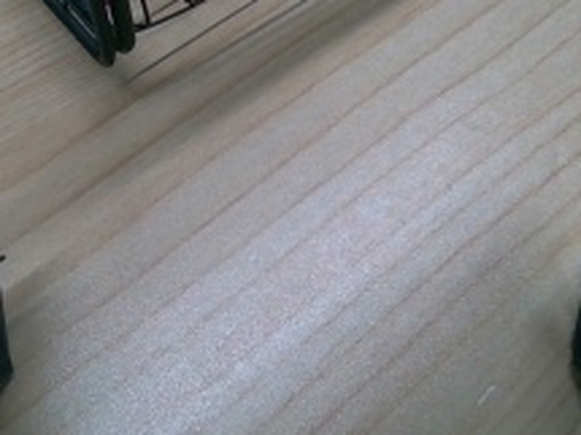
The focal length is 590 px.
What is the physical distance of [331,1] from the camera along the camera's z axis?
0.13 metres

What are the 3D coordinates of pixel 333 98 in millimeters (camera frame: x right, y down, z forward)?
(8, -24, 121)

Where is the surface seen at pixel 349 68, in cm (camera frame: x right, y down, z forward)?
(1.2, -3.1, 12.5)

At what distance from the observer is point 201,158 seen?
4.43 inches

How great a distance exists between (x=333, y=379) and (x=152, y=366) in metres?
0.03

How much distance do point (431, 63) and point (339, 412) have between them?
7.5cm

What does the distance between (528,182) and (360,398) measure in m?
0.05

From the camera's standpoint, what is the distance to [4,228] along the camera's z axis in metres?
0.10

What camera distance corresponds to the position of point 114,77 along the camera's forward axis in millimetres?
119

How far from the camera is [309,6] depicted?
132mm

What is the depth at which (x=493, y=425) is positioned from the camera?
9.5cm

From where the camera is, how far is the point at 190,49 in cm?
12.4

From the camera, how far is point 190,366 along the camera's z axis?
0.311 feet

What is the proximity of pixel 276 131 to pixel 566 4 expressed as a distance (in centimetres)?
7.4

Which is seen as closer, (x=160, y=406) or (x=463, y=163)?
(x=160, y=406)

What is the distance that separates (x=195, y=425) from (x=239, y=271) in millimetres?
27

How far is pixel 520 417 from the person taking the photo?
96 millimetres

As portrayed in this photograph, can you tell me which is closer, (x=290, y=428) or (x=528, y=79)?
(x=290, y=428)

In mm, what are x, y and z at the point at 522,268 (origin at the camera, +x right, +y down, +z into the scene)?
(40, 9, 108)

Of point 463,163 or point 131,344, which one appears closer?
point 131,344
